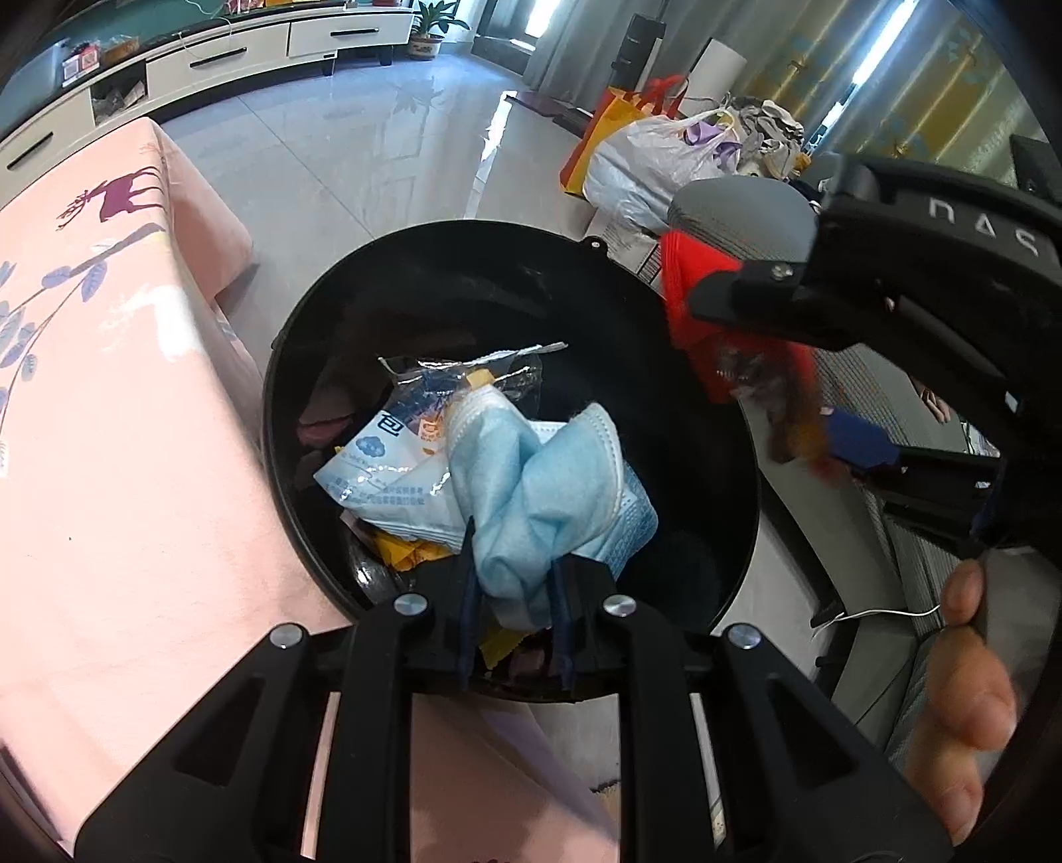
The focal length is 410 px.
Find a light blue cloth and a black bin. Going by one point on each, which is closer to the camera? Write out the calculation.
Light blue cloth: at (539, 502), depth ≈ 9.6 cm
Black bin: at (444, 289), depth ≈ 20.1 cm
Compare the depths: 9.6 < 20.1
Answer: light blue cloth
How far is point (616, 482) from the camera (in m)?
0.10
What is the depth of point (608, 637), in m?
0.07
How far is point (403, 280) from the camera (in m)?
0.18
